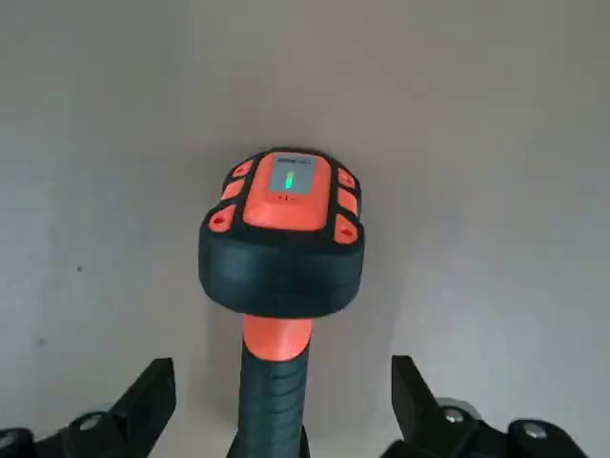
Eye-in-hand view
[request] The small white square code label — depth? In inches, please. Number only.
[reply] No small white square code label visible
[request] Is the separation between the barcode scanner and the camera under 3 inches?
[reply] No
